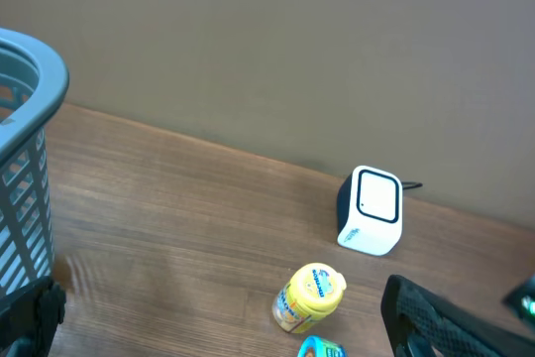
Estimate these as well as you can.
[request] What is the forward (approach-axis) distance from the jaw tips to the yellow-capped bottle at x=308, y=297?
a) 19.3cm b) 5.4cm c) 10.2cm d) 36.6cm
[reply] a
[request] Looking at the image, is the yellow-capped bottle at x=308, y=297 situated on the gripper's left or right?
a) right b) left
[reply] a
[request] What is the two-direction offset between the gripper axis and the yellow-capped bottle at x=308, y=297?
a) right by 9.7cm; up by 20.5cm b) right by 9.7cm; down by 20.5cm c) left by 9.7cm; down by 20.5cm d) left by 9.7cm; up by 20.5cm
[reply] b
